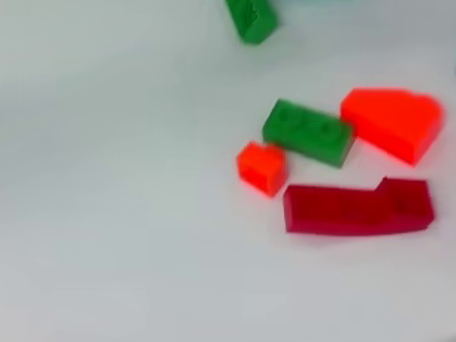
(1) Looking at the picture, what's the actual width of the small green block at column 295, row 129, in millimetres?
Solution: Around 17mm
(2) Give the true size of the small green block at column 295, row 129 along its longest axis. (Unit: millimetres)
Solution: Around 32mm
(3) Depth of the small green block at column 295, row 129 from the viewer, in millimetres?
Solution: Around 339mm
